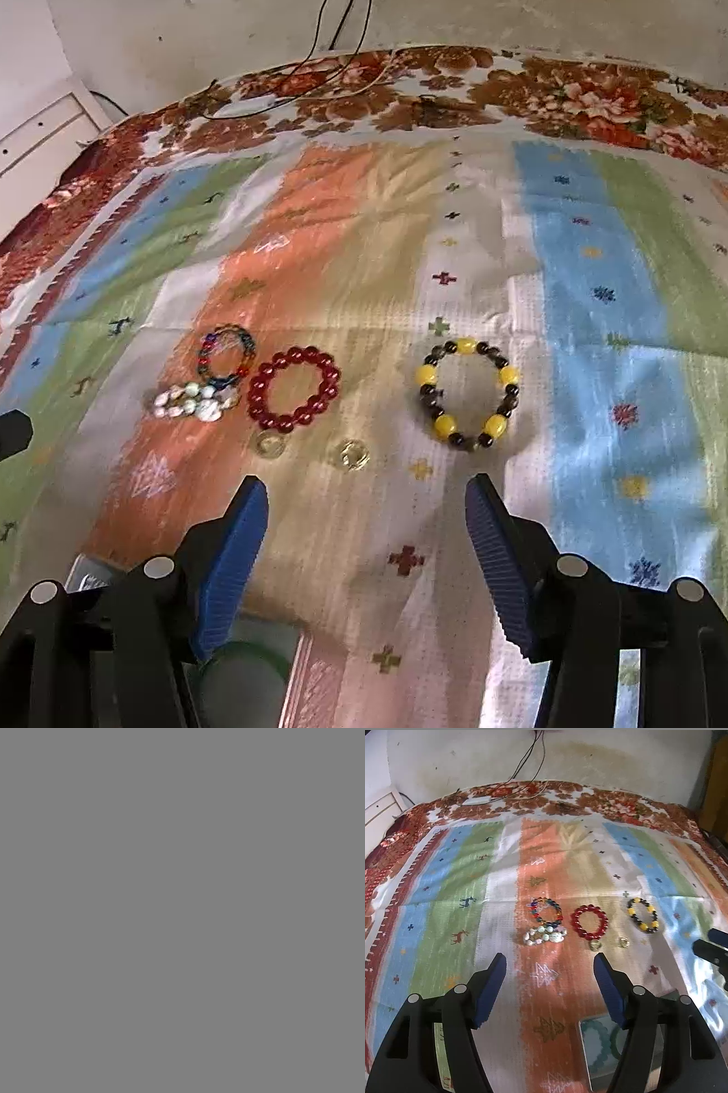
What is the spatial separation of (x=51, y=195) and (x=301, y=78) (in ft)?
2.195

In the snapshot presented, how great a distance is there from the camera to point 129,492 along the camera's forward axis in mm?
269

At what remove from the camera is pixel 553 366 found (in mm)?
281

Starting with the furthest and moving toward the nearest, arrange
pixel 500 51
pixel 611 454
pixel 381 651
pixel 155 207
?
pixel 500 51, pixel 155 207, pixel 611 454, pixel 381 651

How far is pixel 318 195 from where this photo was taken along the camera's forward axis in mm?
496

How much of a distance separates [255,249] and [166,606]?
1.378 feet

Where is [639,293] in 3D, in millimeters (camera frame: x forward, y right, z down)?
(313, 244, -66)

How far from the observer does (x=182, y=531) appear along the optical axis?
0.813ft

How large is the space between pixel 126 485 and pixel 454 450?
24.0 centimetres

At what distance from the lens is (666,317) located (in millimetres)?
293

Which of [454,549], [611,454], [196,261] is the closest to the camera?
[454,549]

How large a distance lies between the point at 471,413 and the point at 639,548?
0.141 metres

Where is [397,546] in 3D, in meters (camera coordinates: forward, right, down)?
(0.224, 0.018, 0.104)

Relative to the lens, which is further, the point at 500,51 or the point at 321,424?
the point at 500,51

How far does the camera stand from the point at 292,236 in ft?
1.451

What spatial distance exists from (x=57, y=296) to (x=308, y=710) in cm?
60.5

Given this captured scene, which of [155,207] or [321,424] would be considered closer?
[321,424]

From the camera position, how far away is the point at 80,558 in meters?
0.173

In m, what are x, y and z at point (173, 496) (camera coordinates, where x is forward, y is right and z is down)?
(0.265, -0.136, 0.092)

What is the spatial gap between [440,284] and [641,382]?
18.3cm

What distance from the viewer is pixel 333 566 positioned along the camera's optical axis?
221 mm

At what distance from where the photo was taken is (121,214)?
0.617 meters

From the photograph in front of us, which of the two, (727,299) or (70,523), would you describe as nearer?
(70,523)
